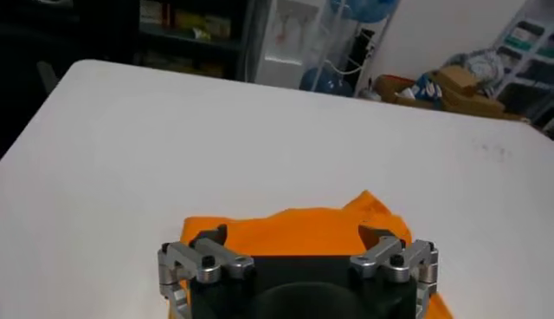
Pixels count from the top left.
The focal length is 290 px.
Camera-to-pixel (x=296, y=87) range? About 1.786 m.
So how far is the shirt at (x=299, y=230) from pixel (x=310, y=100)? My estimate is 0.343 m.
Would you say pixel (x=202, y=168) is behind the shirt at (x=299, y=230), depth-wise, from the camera's view? (Y/N) Y
Camera distance of pixel (x=144, y=239)? The depth is 0.281 m.
Does pixel (x=69, y=289) lie farther from the camera than pixel (x=209, y=13)? (Y/N) N
Which is further into the scene, pixel (x=445, y=57) or pixel (x=310, y=100)? Pixel (x=445, y=57) lies farther out.
Between pixel (x=69, y=289) and pixel (x=296, y=87), how far is it? Roughly 1.676 m.
